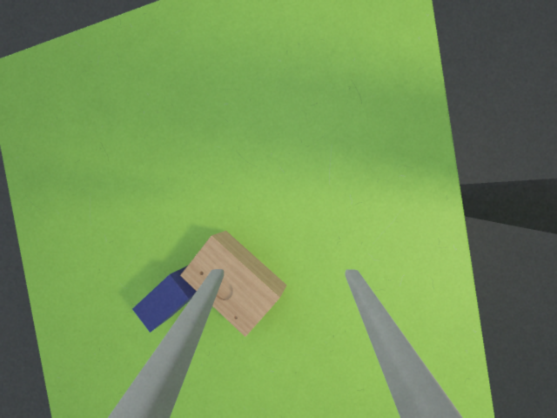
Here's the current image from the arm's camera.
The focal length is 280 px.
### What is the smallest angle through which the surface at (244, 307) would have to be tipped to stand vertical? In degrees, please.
around 90°

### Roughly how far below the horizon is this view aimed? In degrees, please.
around 77°

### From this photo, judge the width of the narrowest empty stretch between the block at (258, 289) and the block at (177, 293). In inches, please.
around 0.3 inches

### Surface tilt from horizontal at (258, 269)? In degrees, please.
around 90°

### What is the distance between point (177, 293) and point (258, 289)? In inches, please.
around 4.2 inches

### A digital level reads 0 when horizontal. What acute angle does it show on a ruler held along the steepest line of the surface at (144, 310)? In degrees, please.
around 0°

